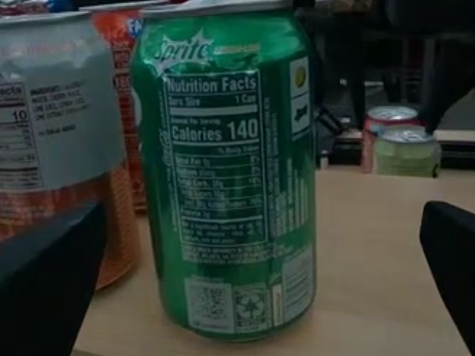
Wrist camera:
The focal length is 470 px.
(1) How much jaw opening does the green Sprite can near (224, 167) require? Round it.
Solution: Approximately 6 centimeters.
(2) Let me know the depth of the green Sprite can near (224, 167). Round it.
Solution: 15 centimeters or so.
